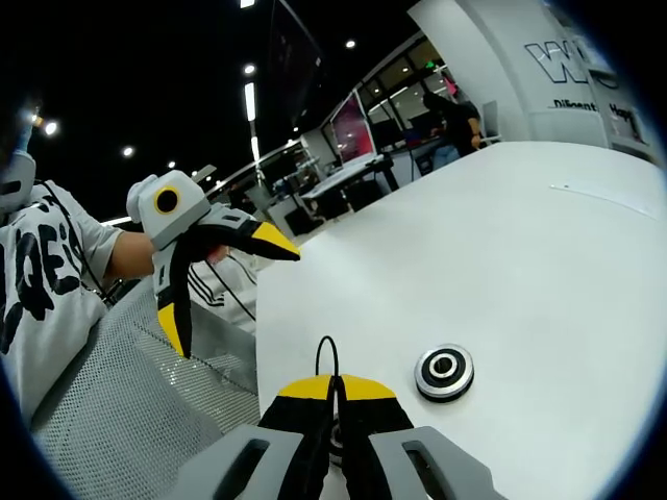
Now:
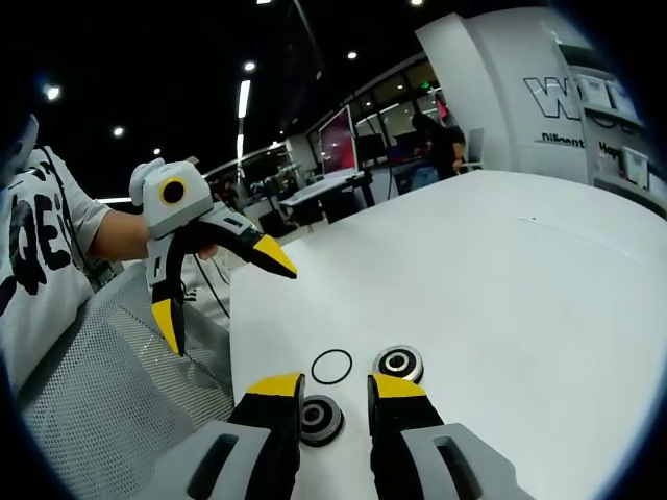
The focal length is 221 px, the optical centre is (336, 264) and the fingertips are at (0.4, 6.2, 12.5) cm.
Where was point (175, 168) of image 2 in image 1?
[167, 178]
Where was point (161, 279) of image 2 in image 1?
[165, 286]
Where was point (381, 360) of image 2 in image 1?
[425, 364]
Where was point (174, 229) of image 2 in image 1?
[176, 237]
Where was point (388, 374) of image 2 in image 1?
[433, 382]
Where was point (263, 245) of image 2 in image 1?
[261, 232]
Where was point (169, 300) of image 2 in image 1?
[172, 305]
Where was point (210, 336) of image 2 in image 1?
[234, 343]
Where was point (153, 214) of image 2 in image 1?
[152, 225]
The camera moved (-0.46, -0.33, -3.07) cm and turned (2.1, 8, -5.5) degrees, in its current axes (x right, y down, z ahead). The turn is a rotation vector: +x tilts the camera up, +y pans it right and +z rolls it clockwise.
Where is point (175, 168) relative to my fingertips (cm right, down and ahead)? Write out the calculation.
Match in image 1: (167, 178)
Lens distortion: large, but it mostly cancels out here
Corrected for the turn = (167, 178) rotated by (-2.1, -8, 5.5) degrees = (126, 158)
Parallax in x = 126 - 175 = -49 px
Pixels from centre = 126 - 336 = -210 px
Depth = (focal length * move right - pixels from centre * move ahead) / parallax = (221 * (-0.46) - (-210) * (-3.07)) / (-49) = (-101.66 - 644.7) / (-49) = -746.36 / (-49) = 15.2 cm
Right of the camera ≈ -15.0 cm
Down from the camera ≈ -9.0 cm
Offset = (right, down, depth) - fingertips = (-15.0, -9.0, 15.2) - (0.4, 6.2, 12.5) = (-15.4, -15.2, 2.7) cm
Between the fingers? no
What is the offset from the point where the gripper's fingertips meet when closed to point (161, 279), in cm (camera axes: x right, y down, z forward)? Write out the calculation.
Match in image 1: (165, 286)
Lens distortion: large, but it mostly cancels out here
Corrected for the turn = (165, 286) rotated by (-2.1, -8, 5.5) degrees = (107, 277)
Parallax in x = 107 - 161 = -54 px
Pixels from centre = 107 - 336 = -229 px
Depth = (focal length * move right - pixels from centre * move ahead) / parallax = (221 * (-0.46) - (-229) * (-3.07)) / (-54) = (-101.66 - 703.03) / (-54) = -804.69 / (-54) = 14.9 cm
Right of the camera ≈ -15.4 cm
Down from the camera ≈ 1.4 cm
Offset = (right, down, depth) - fingertips = (-15.4, 1.4, 14.9) - (0.4, 6.2, 12.5) = (-15.8, -4.8, 2.4) cm
Between the fingers? no
